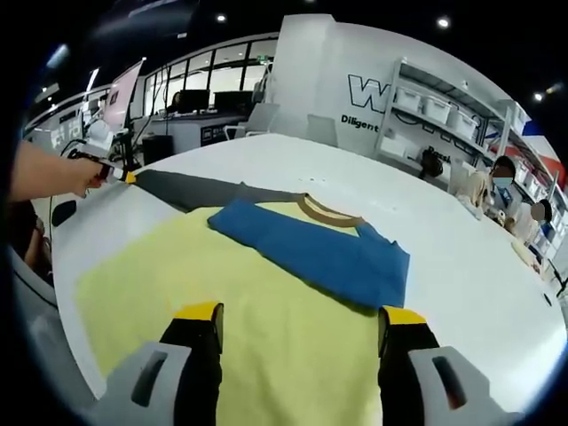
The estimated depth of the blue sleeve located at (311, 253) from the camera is twenty-four centimetres.
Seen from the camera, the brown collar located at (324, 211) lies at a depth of thirty-four centimetres.
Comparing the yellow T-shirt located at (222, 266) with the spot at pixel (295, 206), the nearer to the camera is the yellow T-shirt located at (222, 266).
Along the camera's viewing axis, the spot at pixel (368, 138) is two hundred twenty-three centimetres out.
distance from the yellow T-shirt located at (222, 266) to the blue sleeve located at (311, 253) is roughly eleven centimetres
